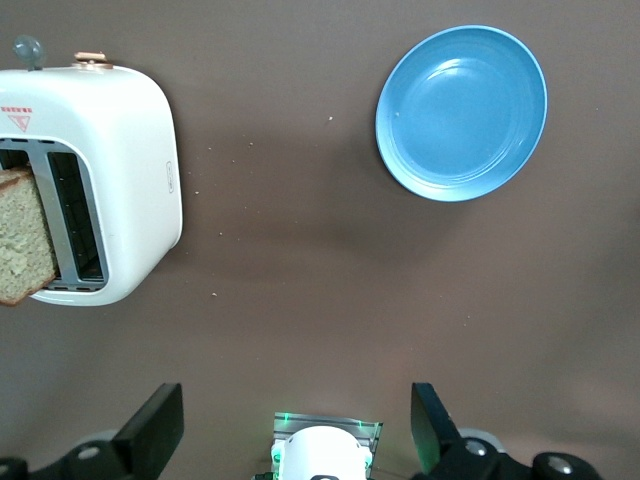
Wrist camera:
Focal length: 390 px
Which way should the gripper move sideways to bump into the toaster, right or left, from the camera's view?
left
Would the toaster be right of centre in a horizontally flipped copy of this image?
yes
